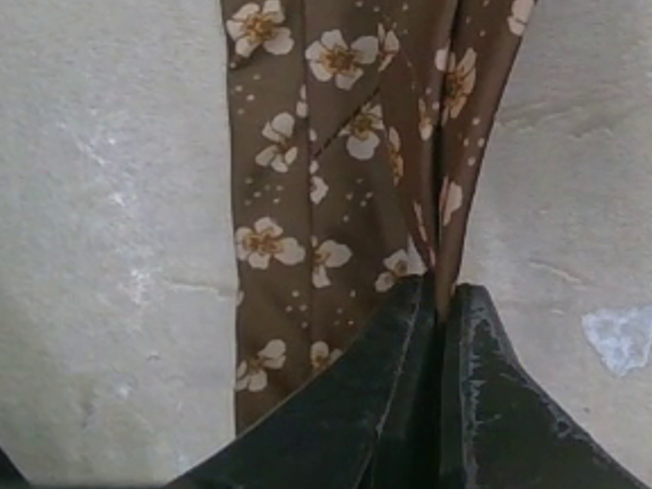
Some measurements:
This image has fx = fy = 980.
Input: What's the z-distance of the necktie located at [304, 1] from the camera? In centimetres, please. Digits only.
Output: 18.0
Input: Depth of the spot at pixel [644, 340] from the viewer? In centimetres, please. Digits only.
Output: 20.3
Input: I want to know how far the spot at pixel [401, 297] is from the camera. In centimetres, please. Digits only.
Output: 13.6
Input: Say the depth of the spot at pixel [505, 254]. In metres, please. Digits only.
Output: 0.199
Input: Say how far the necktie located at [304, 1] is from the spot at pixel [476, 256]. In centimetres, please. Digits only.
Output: 6.2
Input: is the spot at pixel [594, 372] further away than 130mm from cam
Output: Yes.
